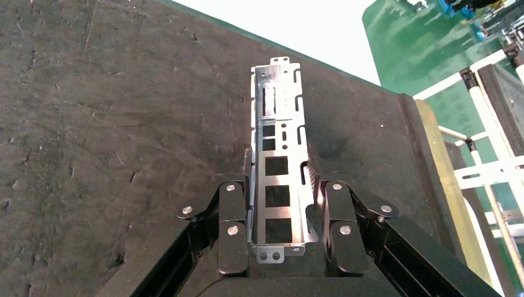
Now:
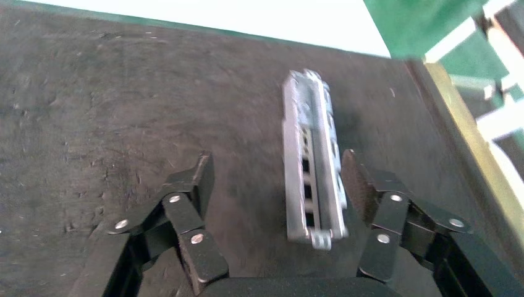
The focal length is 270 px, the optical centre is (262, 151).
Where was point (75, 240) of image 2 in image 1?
out of view
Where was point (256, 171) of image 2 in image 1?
hidden
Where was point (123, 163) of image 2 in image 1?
[55, 147]
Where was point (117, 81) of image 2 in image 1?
[74, 46]
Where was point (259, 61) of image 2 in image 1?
[251, 62]
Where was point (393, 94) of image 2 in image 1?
[382, 127]
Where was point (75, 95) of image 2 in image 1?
[9, 49]
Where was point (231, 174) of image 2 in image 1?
[191, 183]
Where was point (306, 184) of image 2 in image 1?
moved
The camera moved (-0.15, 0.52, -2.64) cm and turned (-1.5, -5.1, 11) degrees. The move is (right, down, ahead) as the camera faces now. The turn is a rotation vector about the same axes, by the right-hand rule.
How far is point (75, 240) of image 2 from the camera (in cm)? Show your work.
Same point in image 1: out of view, so can't triangulate
Depth ≈ 13.8 cm
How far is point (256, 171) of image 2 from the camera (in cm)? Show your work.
Same point in image 1: hidden, so can't triangulate
Depth ≈ 19.2 cm
